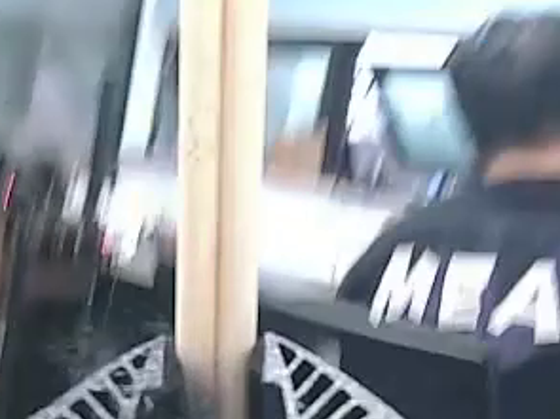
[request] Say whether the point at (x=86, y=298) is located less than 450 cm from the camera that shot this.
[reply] yes
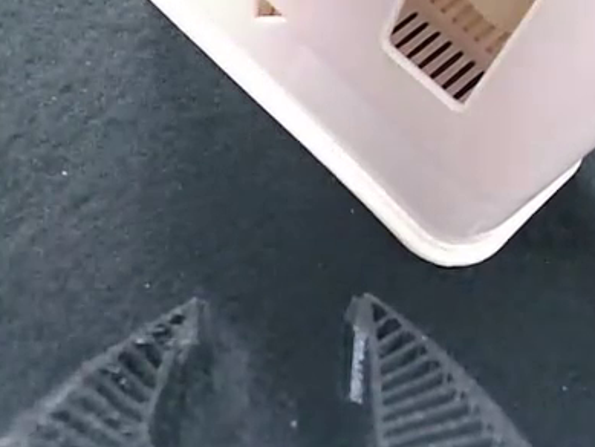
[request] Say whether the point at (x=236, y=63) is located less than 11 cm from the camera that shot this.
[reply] no
